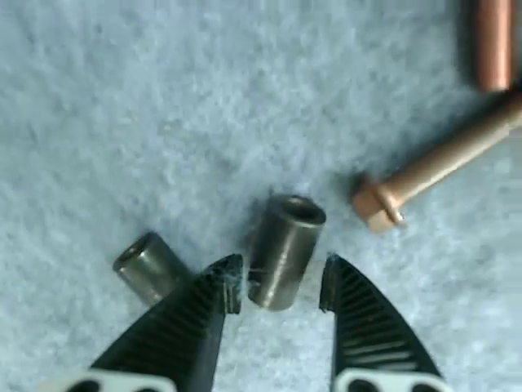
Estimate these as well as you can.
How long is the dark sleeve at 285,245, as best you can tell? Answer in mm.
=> 37 mm.
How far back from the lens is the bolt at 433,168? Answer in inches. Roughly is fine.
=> 4 in.
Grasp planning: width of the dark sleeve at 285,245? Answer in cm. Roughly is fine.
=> 2 cm.
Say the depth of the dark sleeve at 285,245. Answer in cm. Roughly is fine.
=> 11 cm.
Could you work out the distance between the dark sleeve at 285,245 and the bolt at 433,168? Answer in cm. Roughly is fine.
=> 5 cm.
